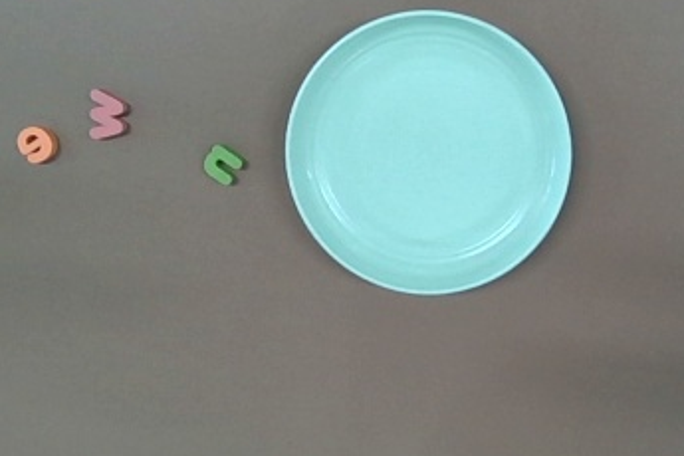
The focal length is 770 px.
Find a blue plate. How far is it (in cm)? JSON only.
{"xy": [429, 143], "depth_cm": 55.1}
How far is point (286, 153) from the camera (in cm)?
53.4
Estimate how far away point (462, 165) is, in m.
0.554
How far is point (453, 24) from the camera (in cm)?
52.0
